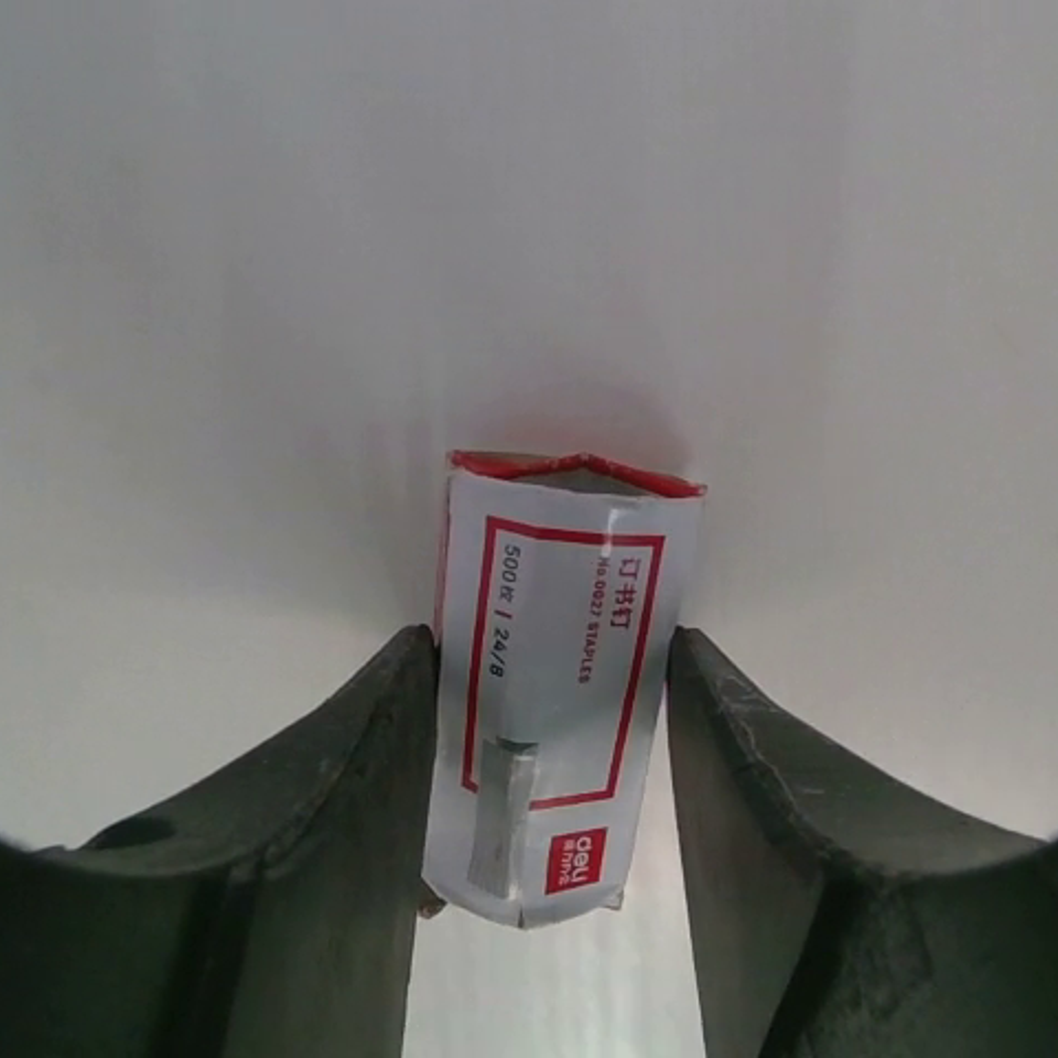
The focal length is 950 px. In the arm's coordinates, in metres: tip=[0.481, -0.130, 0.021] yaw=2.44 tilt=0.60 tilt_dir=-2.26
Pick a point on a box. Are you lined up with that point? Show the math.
Box: at (567, 545)
Spot straight below the gripper: (551, 647)
Gap right in the image ≈ 0.003 m
Gap up in the image ≈ 0.022 m
Image right, in the arm's axes = (cos(yaw), sin(yaw)) = (cos(2.44), sin(2.44)) = (-0.764, 0.645)
Image up, in the arm's axes = (-sin(yaw), cos(yaw)) = (-0.645, -0.764)
Move = gap right × image right + gap up × image up = 0.003 × (-0.764, 0.645) + 0.022 × (-0.645, -0.764) = (-0.016, -0.015) m
New position = tip + move = (0.481, -0.130) + (-0.016, -0.015) = (0.465, -0.145) m
Length of the move = √((-0.016)² + (-0.015)²) = 0.022 m
Lined up (within 0.02 m)? 0.022 ≥ 0.02, so no
